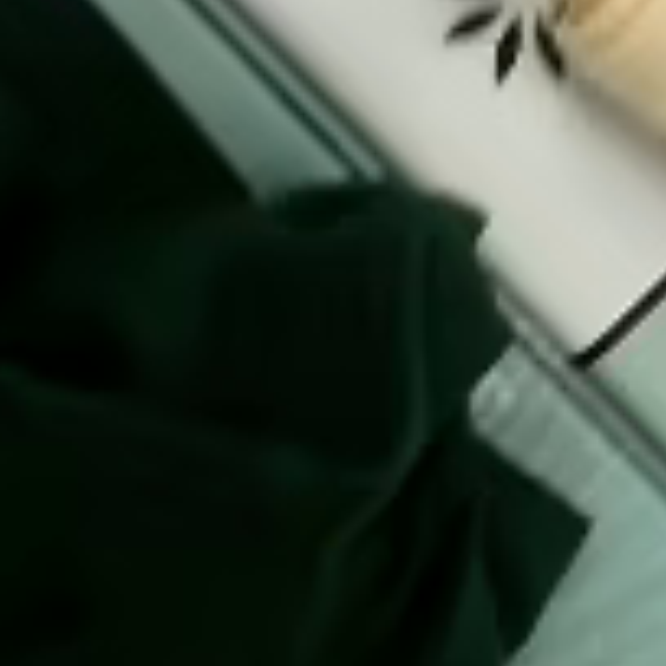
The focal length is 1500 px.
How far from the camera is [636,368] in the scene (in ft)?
1.033

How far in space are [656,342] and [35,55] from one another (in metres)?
0.137

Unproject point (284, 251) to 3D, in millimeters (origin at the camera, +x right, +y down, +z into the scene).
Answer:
(-9, -15, 286)

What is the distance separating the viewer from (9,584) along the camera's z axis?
0.880ft

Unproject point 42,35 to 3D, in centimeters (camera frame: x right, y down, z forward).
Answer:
(-5.5, -5.6, 29.1)

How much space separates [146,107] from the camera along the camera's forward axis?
0.293 metres

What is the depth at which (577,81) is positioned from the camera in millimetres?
312

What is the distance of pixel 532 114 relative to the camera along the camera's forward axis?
309mm

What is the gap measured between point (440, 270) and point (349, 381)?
0.029 meters

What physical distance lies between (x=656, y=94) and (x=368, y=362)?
0.083 m

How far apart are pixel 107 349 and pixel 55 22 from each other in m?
0.063

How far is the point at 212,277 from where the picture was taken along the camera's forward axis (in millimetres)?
285

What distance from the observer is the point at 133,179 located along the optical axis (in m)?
0.292

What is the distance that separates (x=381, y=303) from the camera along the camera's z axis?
284 millimetres

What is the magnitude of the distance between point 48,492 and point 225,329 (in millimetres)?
45

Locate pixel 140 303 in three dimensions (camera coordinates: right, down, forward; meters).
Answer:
(-0.036, -0.005, 0.281)

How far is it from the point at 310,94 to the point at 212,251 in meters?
0.039

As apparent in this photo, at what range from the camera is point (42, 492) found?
0.882 feet
